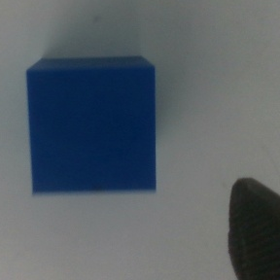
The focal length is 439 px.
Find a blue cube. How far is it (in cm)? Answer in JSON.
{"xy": [92, 124], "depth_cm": 17.0}
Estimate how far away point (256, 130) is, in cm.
22.3
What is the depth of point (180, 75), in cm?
21.9
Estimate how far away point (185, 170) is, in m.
0.227
